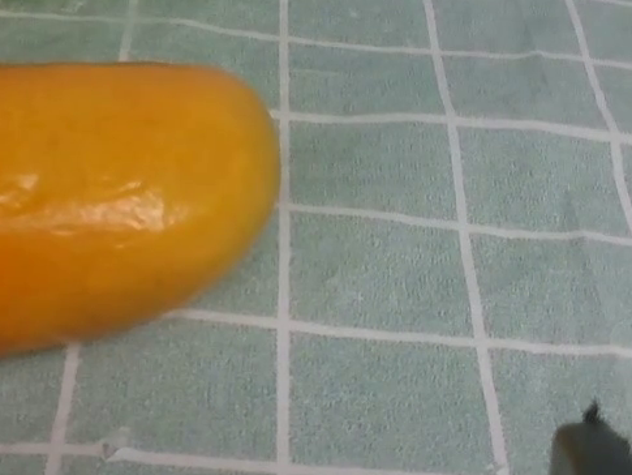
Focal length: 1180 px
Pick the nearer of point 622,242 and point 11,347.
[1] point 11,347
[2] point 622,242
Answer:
[1] point 11,347
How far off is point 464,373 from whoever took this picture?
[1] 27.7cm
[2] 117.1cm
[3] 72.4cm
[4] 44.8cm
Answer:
[1] 27.7cm
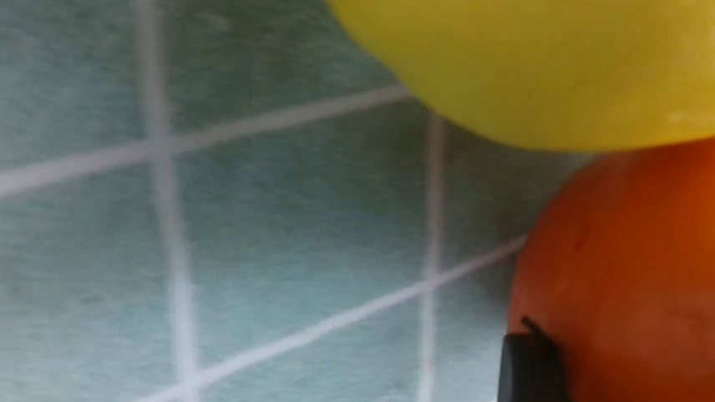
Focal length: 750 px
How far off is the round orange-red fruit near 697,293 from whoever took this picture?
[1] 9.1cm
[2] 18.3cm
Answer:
[1] 9.1cm
